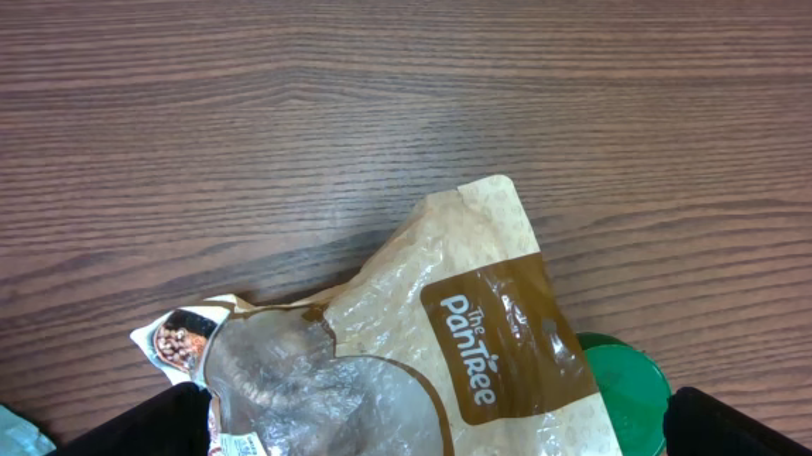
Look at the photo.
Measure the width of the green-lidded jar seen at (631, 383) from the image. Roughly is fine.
3 cm
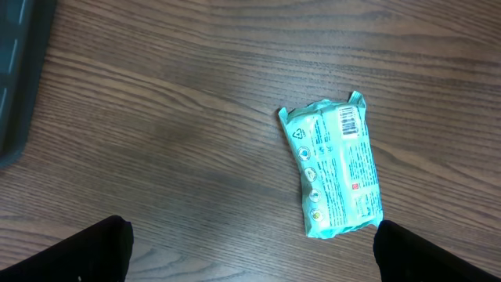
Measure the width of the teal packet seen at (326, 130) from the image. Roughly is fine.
7 cm
